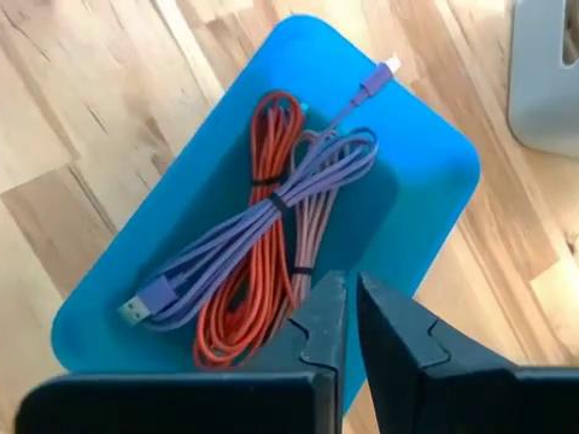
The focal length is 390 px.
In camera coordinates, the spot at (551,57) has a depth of 23 centimetres.
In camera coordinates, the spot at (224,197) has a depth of 23 centimetres.
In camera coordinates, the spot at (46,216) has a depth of 22 centimetres.
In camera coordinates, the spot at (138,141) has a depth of 23 centimetres.
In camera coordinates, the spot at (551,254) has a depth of 29 centimetres.
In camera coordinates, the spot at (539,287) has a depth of 28 centimetres.
